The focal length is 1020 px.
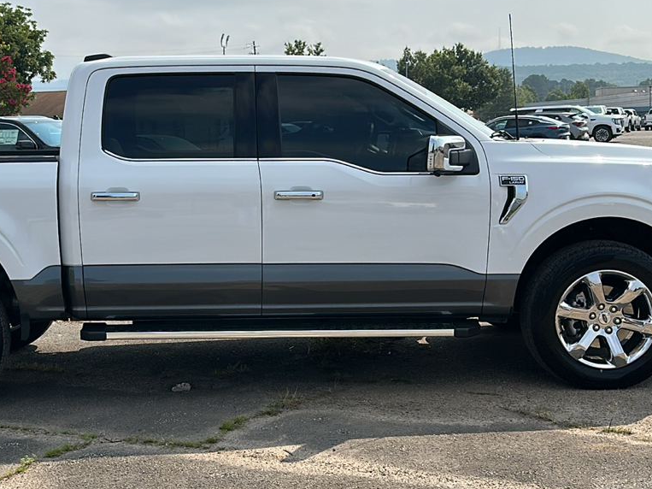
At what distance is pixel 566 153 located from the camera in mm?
6175

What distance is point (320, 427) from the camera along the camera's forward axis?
5.53 metres

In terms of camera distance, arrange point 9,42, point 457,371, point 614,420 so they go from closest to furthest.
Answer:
point 614,420, point 457,371, point 9,42

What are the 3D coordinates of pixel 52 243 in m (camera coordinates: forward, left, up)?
(5.75, 1.57, 0.01)

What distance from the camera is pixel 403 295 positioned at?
600 cm

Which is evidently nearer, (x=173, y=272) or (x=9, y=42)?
(x=173, y=272)

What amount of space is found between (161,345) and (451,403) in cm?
255

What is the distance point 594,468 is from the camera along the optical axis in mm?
4916

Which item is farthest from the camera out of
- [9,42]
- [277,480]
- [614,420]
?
[9,42]

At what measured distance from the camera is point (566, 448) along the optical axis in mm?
5200

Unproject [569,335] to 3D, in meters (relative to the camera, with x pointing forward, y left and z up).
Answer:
(6.23, -1.42, -0.53)

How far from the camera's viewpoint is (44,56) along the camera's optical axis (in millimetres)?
72982

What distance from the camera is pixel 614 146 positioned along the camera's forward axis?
6.49 meters

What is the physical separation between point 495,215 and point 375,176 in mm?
727

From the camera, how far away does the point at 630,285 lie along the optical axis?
6.15m

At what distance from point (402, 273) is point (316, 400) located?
899 mm

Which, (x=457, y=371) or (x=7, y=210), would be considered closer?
(x=7, y=210)

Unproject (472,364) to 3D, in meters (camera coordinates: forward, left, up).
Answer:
(6.94, -0.96, -0.79)

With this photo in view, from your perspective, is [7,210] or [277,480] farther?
[7,210]

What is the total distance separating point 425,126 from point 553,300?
1245 mm

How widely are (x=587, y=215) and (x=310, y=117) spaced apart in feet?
5.55

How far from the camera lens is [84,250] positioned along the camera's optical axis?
5.77 m

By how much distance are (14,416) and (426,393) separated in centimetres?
242
